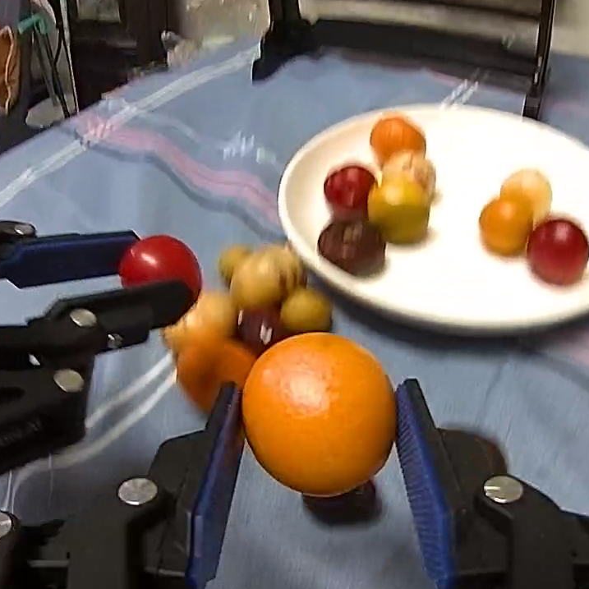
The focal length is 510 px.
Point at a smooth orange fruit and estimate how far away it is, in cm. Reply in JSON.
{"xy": [318, 399], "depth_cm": 10.3}
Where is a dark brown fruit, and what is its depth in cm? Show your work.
Pixel: (350, 244)
Edge pixels: (324, 228), (384, 262)
Size in pixels = sqrt((384 - 324)^2 + (262 - 228)^2) = 69 px
Actual size: about 4.1 cm
Depth = focal length * actual size / size in pixels = 510 * 4.1 / 69 = 30.3 cm
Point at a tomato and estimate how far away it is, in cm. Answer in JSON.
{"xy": [154, 259], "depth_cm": 17.5}
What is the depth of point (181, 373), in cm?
23.4
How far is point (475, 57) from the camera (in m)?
0.528
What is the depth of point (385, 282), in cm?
30.8
